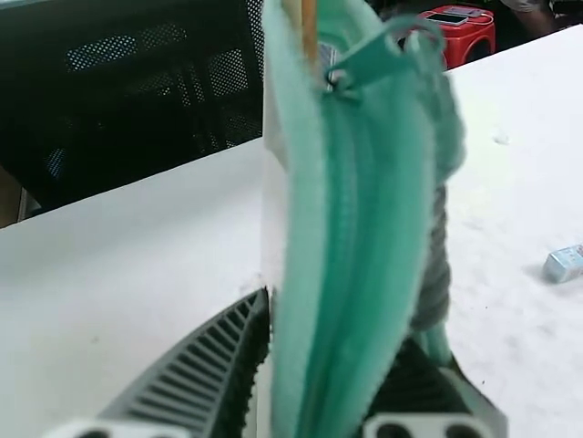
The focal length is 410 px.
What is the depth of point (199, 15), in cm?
43.0
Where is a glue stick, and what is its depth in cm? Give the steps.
Position in the image: (564, 264)
Endpoints: (560, 249), (568, 281)
Span in pixels = √((568 − 560)² + (281 − 249)²) = 33 px
Real span ≈ 2.2 cm
Depth = focal length × real span ÷ span in pixels = 410 × 2.2 ÷ 33 = 27.3 cm
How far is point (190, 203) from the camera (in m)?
0.398
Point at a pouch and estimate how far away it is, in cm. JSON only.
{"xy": [356, 228], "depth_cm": 9.0}
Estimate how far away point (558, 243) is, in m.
0.310
